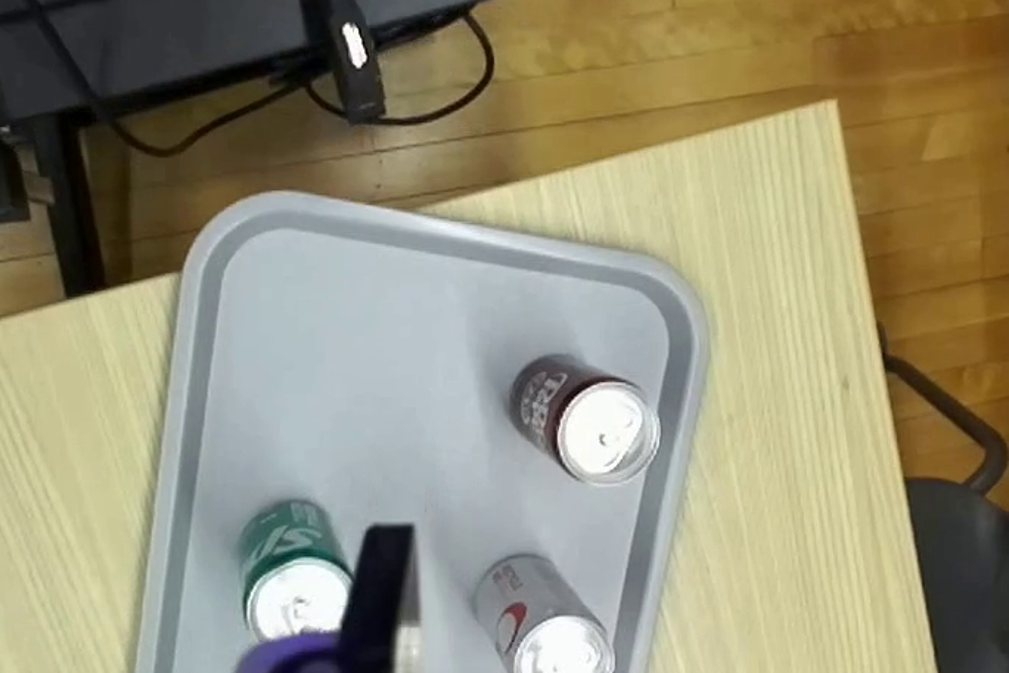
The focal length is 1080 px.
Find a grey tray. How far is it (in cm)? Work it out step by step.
Pixel: (368, 315)
Edges: (164, 433), (672, 529)
Apparent size = √((672 − 164)² + (529 − 433)²) = 517 px
True size ≈ 30.3 cm
Depth = focal length × true size / apparent size = 1080 × 30.3 / 517 = 63.3 cm
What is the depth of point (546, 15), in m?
1.290
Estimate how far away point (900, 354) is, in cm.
148.0
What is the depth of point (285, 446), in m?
0.612
